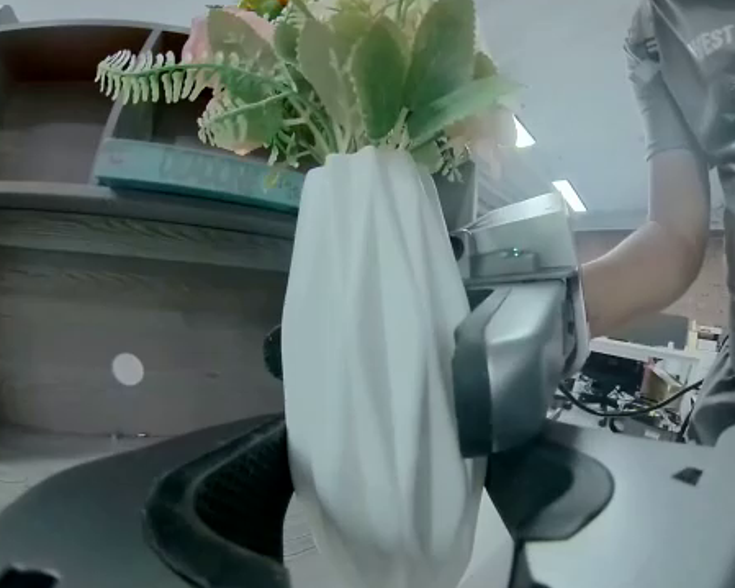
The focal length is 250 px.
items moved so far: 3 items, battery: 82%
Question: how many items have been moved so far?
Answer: 3 items have been moved so far.

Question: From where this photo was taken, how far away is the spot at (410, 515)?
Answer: 5.6 centimeters

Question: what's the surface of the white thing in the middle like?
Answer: it has slanted, folded-looking ridges running down it.

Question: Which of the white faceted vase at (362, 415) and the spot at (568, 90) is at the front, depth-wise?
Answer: the white faceted vase at (362, 415)

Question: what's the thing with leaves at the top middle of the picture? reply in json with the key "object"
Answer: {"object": "bunch of flowers and greenery"}

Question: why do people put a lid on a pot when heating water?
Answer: it keeps the heat in so the water boils faster.

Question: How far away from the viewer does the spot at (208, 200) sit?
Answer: 20.2 centimeters

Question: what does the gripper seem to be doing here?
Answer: it seems to be holding or moving a vase of flowers.

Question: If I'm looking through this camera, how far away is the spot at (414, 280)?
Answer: 6.7 centimeters

